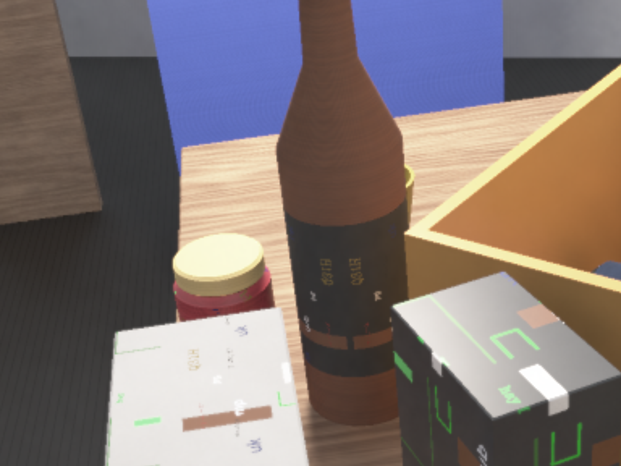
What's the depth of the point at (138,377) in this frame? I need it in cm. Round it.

30 centimetres

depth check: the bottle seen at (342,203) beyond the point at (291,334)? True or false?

false

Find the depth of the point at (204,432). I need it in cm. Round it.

28 centimetres

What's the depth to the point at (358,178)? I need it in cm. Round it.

61 centimetres

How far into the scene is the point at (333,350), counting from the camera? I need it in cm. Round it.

67 centimetres

